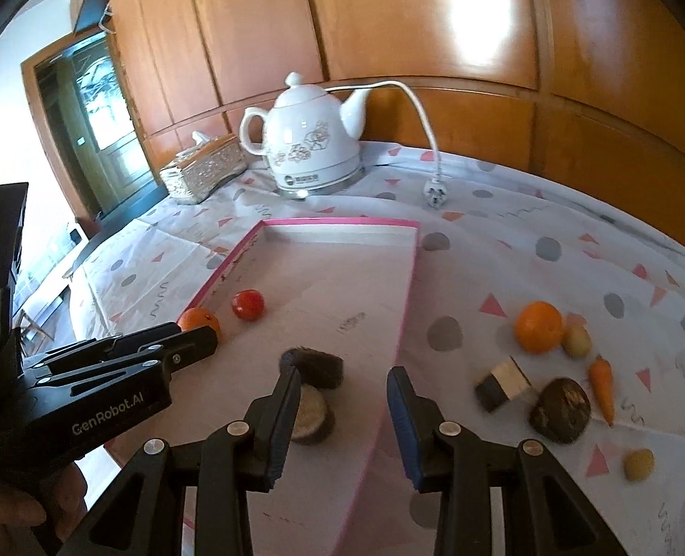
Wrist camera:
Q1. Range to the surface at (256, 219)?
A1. 39.5 centimeters or so.

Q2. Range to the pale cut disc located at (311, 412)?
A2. 15.1 centimeters or so.

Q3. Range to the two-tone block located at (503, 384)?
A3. 14.6 centimeters or so.

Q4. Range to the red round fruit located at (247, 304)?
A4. 23.7 centimeters or so.

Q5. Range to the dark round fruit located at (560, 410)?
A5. 12.8 centimeters or so.

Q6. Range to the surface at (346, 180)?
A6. 43.3 centimeters or so.

